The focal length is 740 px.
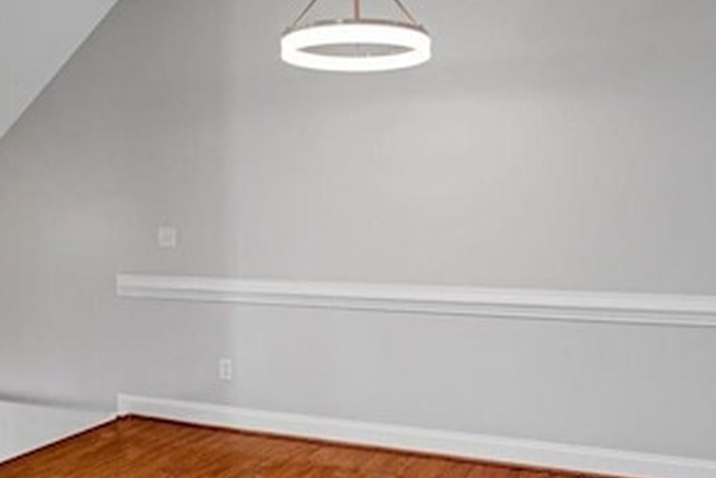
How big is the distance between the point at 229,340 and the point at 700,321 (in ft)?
8.30

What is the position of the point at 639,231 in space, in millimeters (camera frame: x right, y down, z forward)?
(1325, -39, 3501)

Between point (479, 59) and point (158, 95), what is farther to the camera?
point (158, 95)

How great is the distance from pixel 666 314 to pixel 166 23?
10.7 ft

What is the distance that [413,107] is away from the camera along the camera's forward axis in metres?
3.88

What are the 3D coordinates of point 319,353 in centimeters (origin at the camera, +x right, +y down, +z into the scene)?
(-22, 63, 417)

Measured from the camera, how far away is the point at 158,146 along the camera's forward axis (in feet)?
14.8

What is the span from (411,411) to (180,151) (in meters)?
2.05

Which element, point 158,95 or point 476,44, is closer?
point 476,44

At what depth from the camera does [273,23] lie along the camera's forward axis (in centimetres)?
420

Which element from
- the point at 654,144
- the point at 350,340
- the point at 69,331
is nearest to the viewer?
the point at 654,144

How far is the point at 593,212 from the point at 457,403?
3.96 feet

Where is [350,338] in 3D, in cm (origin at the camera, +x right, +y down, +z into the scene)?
(-4, 54, 409)

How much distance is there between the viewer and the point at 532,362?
3721 mm

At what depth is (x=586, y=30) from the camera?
3541 millimetres

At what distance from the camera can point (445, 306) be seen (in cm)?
386

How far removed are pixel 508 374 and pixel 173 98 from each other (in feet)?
8.33

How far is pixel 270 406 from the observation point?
14.1 feet

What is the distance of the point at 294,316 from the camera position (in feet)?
13.8

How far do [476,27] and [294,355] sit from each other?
2052 mm

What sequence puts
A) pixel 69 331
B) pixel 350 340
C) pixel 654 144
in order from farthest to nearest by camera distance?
1. pixel 69 331
2. pixel 350 340
3. pixel 654 144

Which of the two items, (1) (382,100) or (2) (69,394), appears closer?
(1) (382,100)

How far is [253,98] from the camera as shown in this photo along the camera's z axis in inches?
168
